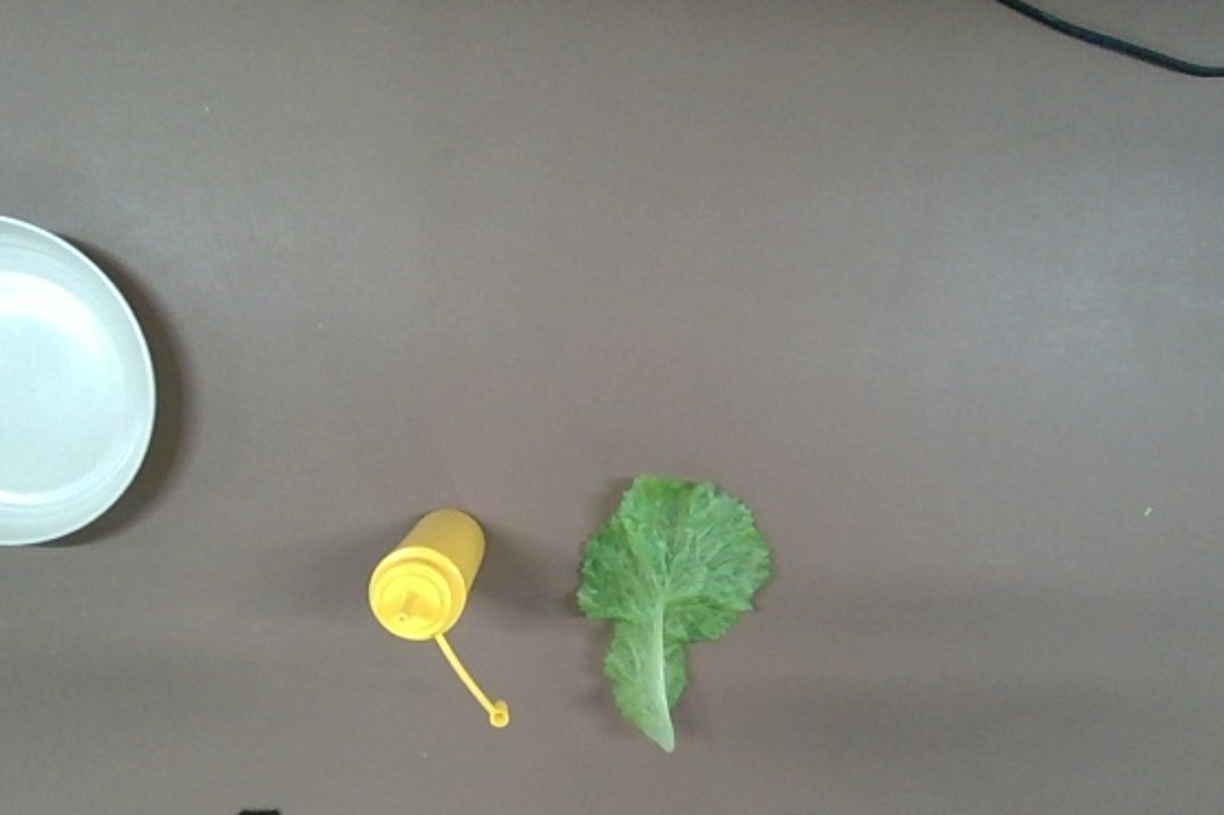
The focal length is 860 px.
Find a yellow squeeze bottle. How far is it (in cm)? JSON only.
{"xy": [423, 581], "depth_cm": 41.1}
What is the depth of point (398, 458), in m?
0.550
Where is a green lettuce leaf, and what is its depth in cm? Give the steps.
Location: (677, 564)
Endpoints: (610, 680), (718, 492)
Span in pixels = √((718 − 610)² + (680 − 492)²) = 217 px
True span ≈ 14.0 cm
Depth = focal length × true span ÷ span in pixels = 860 × 14.0 ÷ 217 = 55.5 cm
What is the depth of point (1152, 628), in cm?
57.8
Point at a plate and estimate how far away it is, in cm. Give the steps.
Location: (20, 376)
Endpoints: (19, 221), (19, 544)
Span in pixels = 544 − 221 = 323 px
True span ≈ 19.5 cm
Depth = focal length × true span ÷ span in pixels = 860 × 19.5 ÷ 323 = 51.9 cm
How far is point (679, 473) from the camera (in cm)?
55.5
